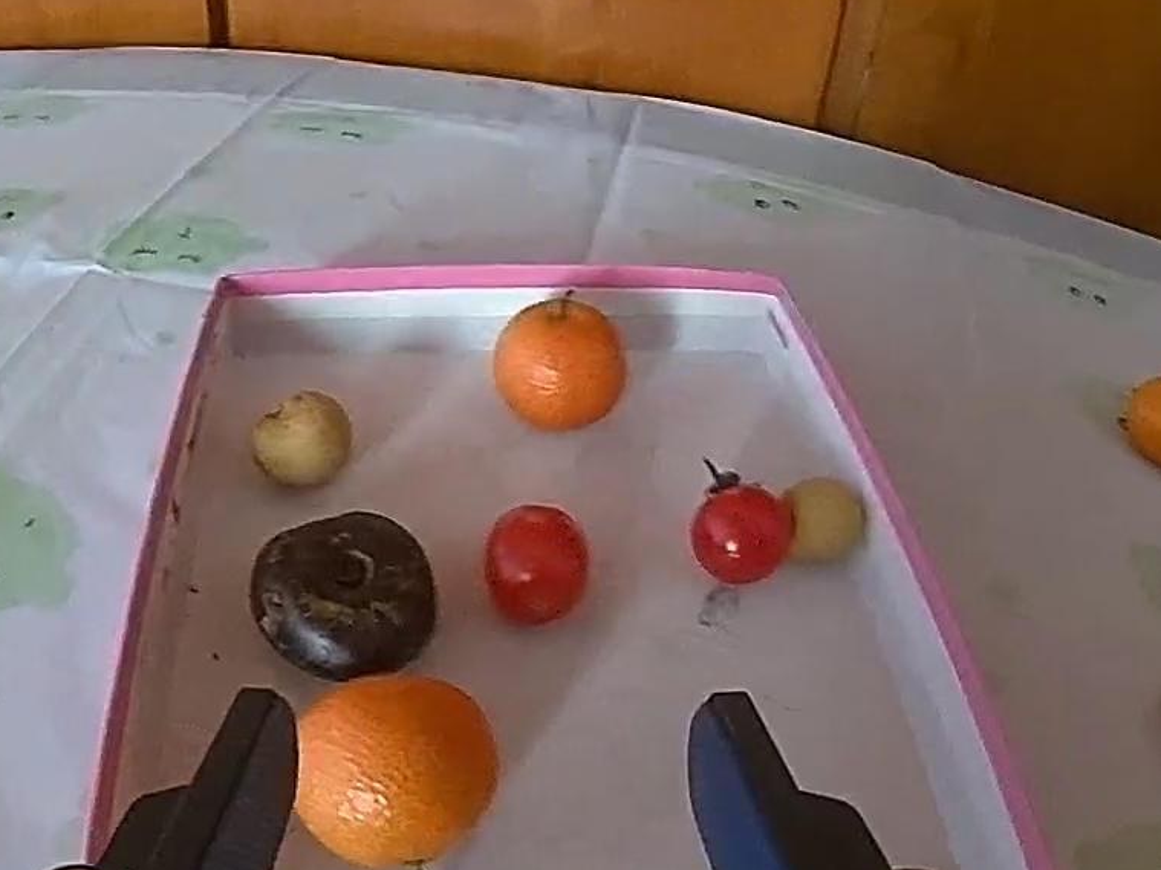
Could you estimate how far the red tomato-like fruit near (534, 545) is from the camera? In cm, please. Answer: Around 22.1 centimetres.
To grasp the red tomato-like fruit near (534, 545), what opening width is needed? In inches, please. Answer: Around 1.0 inches.
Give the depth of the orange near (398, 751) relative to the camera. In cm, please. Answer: Around 16.4 centimetres.
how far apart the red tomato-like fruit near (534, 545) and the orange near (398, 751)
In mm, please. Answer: Around 71 millimetres.
